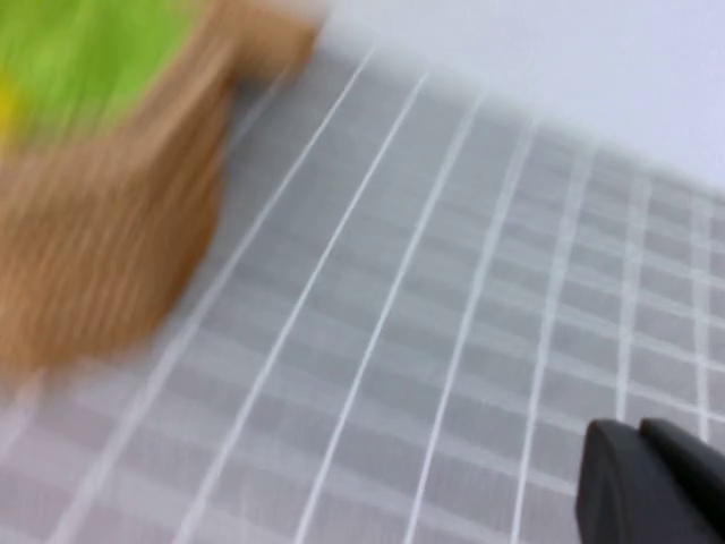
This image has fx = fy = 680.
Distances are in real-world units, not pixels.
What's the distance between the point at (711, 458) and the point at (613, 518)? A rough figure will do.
0.02 m
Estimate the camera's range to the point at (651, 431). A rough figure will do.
0.11 m
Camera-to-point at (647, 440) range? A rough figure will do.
0.10 m
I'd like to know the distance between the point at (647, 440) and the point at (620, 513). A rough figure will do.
0.02 m
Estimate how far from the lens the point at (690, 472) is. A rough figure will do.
0.10 m
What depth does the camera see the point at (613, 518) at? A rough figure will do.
0.09 m
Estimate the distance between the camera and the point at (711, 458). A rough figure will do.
0.10 m
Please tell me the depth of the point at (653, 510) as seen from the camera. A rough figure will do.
0.09 m
